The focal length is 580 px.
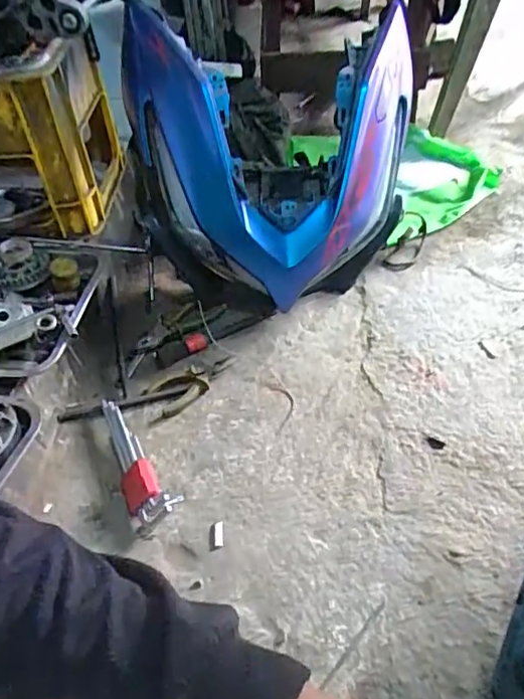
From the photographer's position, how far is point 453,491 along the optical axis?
2.439ft

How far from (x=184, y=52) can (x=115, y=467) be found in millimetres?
575

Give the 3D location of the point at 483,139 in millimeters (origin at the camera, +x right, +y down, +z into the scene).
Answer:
(519, -493, 1381)

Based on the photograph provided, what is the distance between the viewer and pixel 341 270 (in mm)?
979

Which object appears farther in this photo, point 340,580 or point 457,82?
point 457,82

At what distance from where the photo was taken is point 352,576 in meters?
0.669

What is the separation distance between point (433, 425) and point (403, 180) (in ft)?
2.029

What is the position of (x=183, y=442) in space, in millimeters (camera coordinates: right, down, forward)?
(-110, 130, 815)

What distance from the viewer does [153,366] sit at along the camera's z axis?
35.99 inches

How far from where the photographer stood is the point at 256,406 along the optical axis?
0.848 meters

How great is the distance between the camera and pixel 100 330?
3.019 feet

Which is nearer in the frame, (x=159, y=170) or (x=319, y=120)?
(x=159, y=170)

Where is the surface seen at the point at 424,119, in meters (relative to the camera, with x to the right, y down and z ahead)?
(0.399, -0.564, 1.442)

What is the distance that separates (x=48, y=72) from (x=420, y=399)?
67.6cm

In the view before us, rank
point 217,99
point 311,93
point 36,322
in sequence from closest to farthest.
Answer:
point 36,322 → point 217,99 → point 311,93

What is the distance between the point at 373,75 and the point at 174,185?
54.6 cm

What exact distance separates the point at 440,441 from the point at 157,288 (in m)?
0.543

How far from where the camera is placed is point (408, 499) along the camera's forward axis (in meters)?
0.736

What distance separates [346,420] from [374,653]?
30.6 cm

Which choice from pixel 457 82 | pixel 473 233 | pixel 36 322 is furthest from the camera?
pixel 457 82

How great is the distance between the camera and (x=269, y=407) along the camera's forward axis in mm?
845

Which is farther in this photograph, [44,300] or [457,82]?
[457,82]

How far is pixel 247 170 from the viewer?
87.4cm
